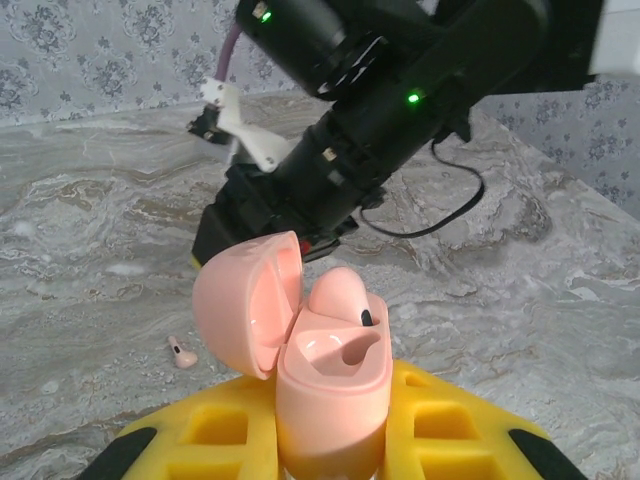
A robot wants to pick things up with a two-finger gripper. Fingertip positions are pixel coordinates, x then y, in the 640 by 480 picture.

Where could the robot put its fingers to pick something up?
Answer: [[161, 371], [195, 339]]

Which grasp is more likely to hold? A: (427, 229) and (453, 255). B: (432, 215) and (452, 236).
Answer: B

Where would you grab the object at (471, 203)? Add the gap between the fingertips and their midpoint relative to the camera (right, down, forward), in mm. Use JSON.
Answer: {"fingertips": [[446, 212], [465, 227]], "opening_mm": 32, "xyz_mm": [166, -26, 498]}

